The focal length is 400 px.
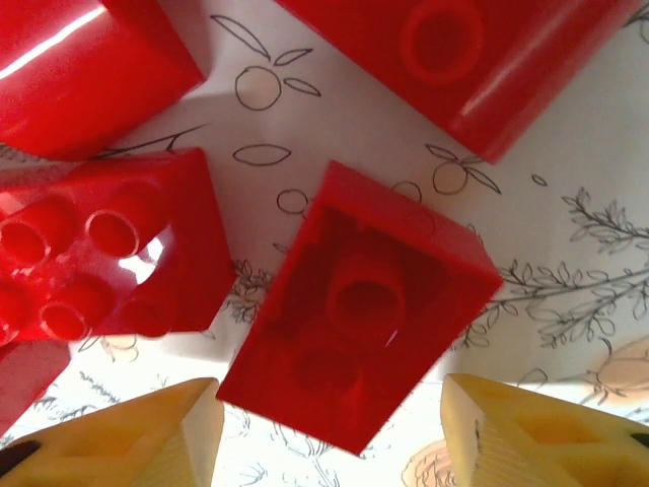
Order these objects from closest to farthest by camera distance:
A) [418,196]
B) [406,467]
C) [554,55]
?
[554,55]
[418,196]
[406,467]

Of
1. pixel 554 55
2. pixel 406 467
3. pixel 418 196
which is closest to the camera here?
pixel 554 55

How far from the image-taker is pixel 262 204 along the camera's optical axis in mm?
83

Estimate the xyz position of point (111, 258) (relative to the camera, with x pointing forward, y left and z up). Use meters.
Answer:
(0.069, 0.038, -0.003)

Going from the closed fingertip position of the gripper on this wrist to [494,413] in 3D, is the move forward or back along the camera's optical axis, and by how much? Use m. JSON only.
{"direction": "back", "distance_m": 0.023}

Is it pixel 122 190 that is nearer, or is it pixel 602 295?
pixel 122 190

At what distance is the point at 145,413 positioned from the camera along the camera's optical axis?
0.239 feet

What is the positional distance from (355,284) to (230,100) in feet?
0.14

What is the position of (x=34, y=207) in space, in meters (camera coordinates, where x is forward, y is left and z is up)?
(0.064, 0.048, 0.006)

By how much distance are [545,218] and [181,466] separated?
0.272ft

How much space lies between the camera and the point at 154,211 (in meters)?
0.06

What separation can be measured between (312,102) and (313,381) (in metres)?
0.05

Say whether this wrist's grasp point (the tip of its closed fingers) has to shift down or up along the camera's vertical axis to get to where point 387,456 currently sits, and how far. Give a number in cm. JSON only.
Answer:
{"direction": "down", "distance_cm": 2.6}

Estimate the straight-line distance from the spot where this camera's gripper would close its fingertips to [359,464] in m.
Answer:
0.04

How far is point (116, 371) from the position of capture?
10.8cm

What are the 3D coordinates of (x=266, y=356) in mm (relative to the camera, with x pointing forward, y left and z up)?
(78, 12, -22)

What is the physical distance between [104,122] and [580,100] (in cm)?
8.4

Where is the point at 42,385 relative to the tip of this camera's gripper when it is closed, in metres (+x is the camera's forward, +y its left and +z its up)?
(0.005, 0.073, 0.000)

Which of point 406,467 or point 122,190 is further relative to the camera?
point 406,467

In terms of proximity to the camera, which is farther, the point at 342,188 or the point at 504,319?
the point at 504,319

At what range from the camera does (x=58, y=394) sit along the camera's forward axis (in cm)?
11.5

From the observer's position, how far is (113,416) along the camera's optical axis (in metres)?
0.07

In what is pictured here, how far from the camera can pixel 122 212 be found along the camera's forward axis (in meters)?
0.06

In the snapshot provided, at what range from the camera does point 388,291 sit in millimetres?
64

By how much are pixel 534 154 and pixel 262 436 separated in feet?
0.34

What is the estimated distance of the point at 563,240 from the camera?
8.1cm
